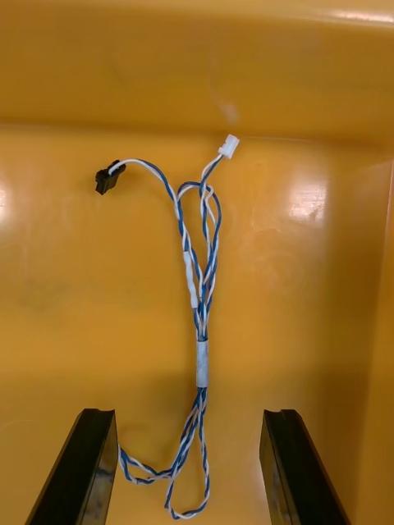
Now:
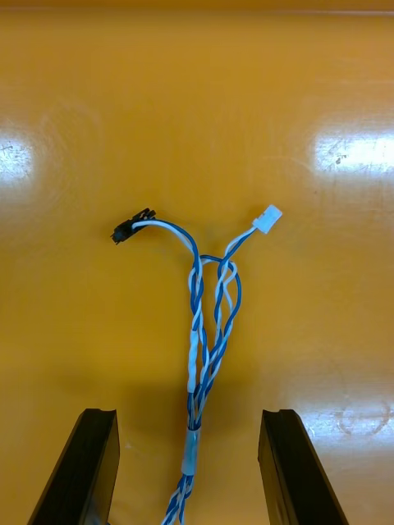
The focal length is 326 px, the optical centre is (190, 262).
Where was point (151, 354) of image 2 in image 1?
[28, 389]
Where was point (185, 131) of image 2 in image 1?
[59, 211]
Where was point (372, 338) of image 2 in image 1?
[216, 378]
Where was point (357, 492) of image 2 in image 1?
[216, 519]
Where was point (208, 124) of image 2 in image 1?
[77, 206]
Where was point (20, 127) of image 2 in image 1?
out of view
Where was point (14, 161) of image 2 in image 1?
out of view
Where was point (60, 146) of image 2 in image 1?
out of view
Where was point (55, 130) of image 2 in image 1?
out of view
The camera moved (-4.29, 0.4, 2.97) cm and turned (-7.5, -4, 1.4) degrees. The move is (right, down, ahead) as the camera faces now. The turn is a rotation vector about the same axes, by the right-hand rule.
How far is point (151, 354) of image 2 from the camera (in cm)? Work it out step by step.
Match in image 1: (28, 389)
Lens distortion: small
With the camera's turn undone = (28, 389) rotated by (7.5, 4, -1.4) degrees = (64, 342)
Shift in x = 64 - 151 = -87 px
Pixels from centre = 64 - 190 = -126 px
Depth = (focal length × move right - pixels from centre × move ahead) / shift = (326 × (-4.29) - (-126) × 2.97) / (-87) = (-1398.54 - (-374.22)) / (-87) = -1024.32 / (-87) = 11.8 cm
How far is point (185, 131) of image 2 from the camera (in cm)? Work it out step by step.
Match in image 1: (59, 211)
Lens distortion: small
With the camera's turn undone = (59, 211) rotated by (7.5, 4, -1.4) degrees = (80, 171)
Shift in x = 80 - 185 = -105 px
Pixels from centre = 80 - 190 = -110 px
Depth = (focal length × move right - pixels from centre × move ahead) / shift = (326 × (-4.29) - (-110) × 2.97) / (-105) = (-1398.54 - (-326.7)) / (-105) = -1071.84 / (-105) = 10.2 cm
